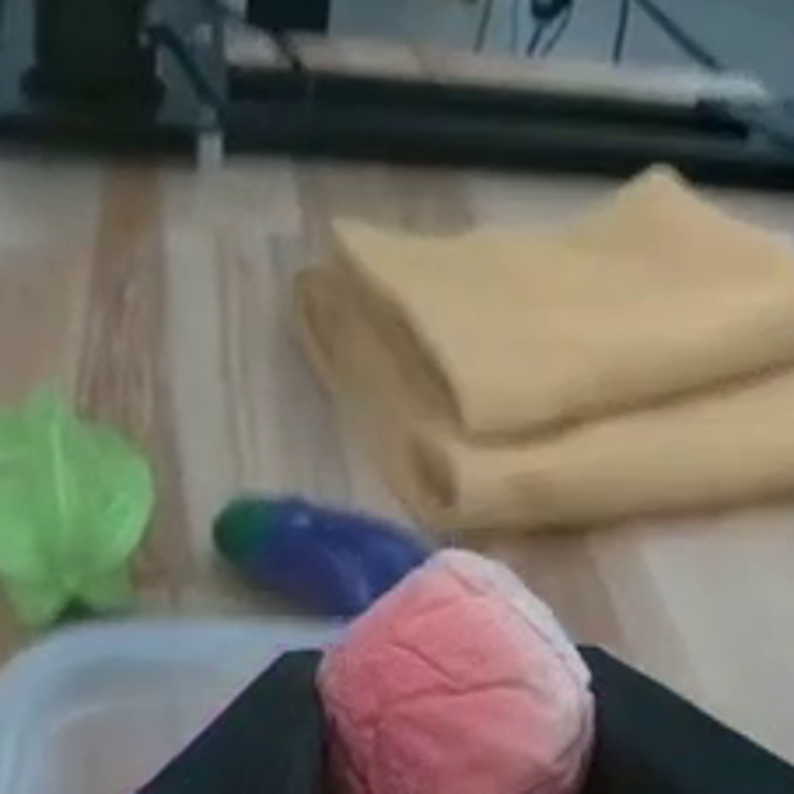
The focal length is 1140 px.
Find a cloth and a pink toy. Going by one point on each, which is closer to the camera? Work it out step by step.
Cloth: pixel (582, 379), depth ≈ 36.4 cm
Pink toy: pixel (456, 697), depth ≈ 8.8 cm
Compare the depths: 8.8 < 36.4
Answer: pink toy
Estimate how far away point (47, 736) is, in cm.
21.4
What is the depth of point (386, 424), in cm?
36.7
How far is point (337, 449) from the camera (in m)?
0.374
